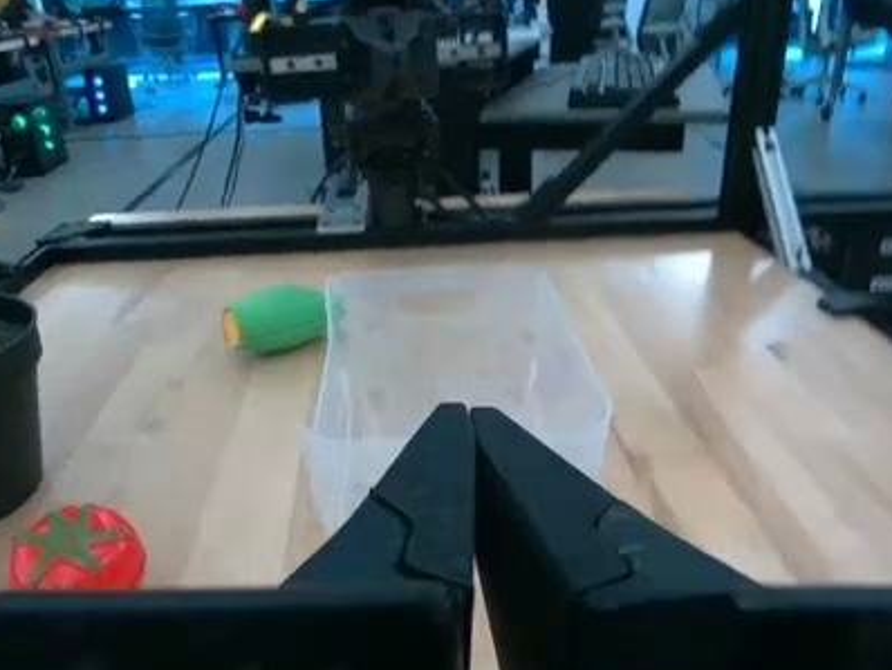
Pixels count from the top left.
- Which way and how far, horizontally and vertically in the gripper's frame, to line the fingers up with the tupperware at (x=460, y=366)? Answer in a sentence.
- It's 23 mm right and 144 mm down.
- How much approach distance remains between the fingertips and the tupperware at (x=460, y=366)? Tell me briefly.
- 359 mm more.
